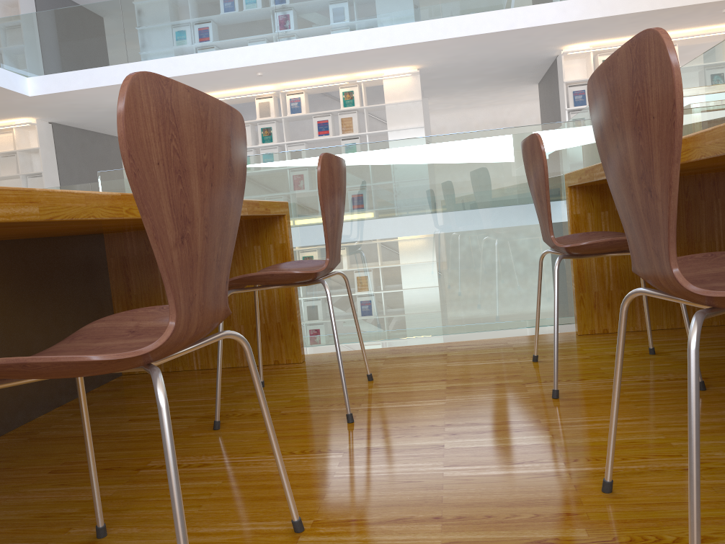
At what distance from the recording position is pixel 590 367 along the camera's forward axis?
6.37 ft

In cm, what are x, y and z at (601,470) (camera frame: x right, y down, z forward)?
(45, 37, 120)

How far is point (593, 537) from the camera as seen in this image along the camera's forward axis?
38.2 inches

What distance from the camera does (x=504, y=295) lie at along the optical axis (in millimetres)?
2458

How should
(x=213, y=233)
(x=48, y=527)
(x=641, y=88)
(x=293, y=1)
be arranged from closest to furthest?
(x=641, y=88)
(x=213, y=233)
(x=48, y=527)
(x=293, y=1)

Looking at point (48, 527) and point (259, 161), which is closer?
point (48, 527)

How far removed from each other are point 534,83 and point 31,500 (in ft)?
32.2

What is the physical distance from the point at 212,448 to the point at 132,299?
1.11 metres

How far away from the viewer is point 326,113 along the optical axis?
833cm

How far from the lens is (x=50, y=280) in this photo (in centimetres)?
211

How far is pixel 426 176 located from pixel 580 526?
1.62 metres

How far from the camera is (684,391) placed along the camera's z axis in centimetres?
162

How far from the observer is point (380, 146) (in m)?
2.43

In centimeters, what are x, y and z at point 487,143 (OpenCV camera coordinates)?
(47, -48, 241)

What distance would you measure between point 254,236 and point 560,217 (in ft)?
3.78

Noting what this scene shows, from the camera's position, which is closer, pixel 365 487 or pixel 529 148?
pixel 365 487

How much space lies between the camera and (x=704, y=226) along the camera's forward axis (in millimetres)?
2302

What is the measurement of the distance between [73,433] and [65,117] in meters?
8.36

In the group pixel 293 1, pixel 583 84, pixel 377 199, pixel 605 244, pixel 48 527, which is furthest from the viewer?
pixel 583 84

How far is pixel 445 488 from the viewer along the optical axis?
46.9 inches

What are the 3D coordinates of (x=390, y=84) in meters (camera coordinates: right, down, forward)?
(0.36, -2.38, 8.13)

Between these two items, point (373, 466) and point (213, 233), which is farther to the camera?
point (373, 466)

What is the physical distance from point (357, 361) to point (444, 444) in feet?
3.08
